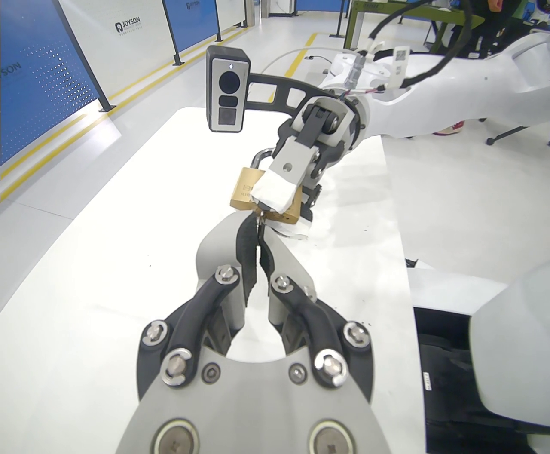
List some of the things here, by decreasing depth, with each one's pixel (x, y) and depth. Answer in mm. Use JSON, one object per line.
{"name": "white partition panel", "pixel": [230, 13], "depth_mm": 3622}
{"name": "blue partition panel", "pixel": [192, 22], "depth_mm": 2859}
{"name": "white partition panel", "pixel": [122, 41], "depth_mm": 2010}

